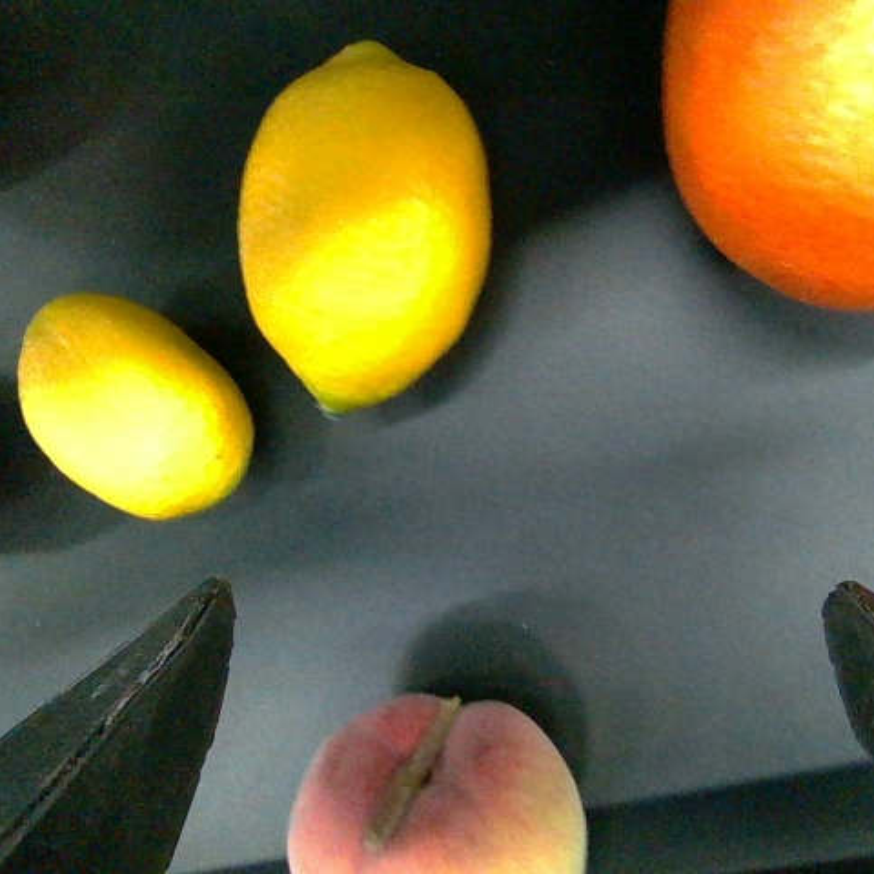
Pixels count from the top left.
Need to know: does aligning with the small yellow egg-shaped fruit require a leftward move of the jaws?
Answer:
Yes.
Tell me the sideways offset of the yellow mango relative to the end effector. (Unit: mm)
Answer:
Left by 31 millimeters.
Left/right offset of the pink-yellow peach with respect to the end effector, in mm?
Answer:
Left by 15 millimeters.
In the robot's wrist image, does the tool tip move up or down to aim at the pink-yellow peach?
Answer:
Down.
